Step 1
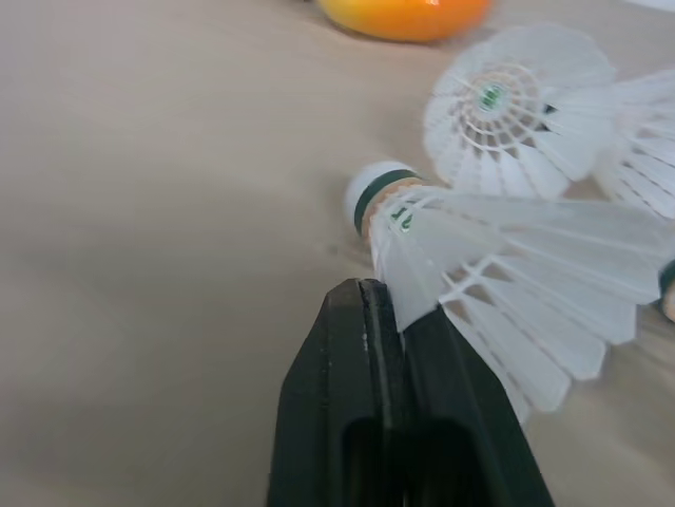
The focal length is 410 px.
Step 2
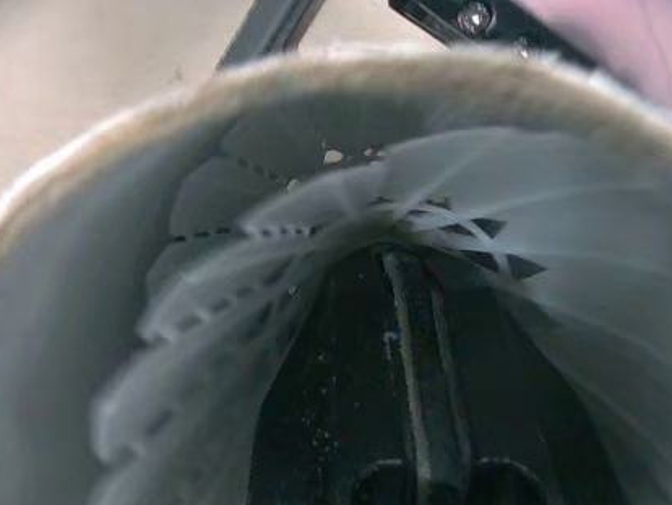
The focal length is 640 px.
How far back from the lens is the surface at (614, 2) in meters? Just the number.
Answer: 0.066
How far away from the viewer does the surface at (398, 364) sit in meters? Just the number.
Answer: 0.065
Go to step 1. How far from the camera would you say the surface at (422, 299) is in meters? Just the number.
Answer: 0.076
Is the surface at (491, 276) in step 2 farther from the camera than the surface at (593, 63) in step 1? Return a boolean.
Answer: False
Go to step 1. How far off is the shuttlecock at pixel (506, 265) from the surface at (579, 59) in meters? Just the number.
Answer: 0.094
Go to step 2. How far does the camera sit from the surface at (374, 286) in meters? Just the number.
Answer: 0.071
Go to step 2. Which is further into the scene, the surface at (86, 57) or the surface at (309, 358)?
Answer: surface at (86, 57)
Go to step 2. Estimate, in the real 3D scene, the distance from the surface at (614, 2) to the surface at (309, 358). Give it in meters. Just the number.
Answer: 0.050
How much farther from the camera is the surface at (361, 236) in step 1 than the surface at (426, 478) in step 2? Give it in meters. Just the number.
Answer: 0.059
